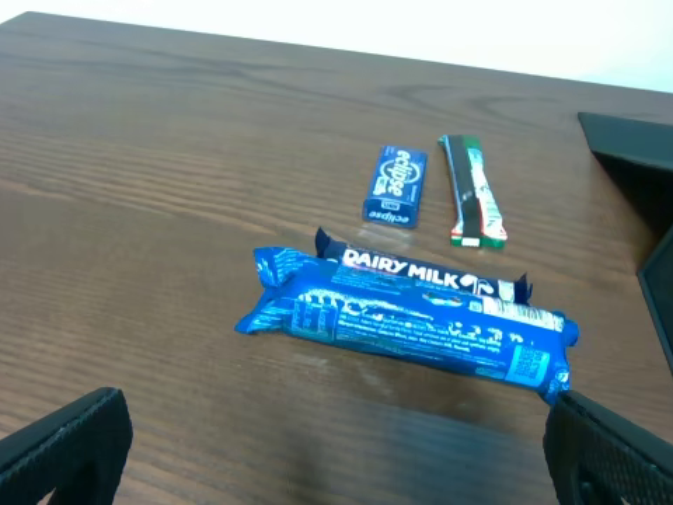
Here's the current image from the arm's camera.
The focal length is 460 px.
> which is nearer, the spot at (223,75) or the spot at (133,247)
spot at (133,247)
> Give the depth of the spot at (473,37) relative to the camera. I need it in centimetres. Digits only.
55.8
> What's the depth to the spot at (565,458), in centimetres? Digits only.
8.8
> Using depth, how far is the spot at (307,234) from the spot at (565,458), in centimetres? Digits only.
26.3
> What is the depth value of the spot at (23,105), in centimetres? Digits only.
45.1
> Which sits in front relative to the camera, the spot at (516,379) or the spot at (307,234)?
spot at (516,379)
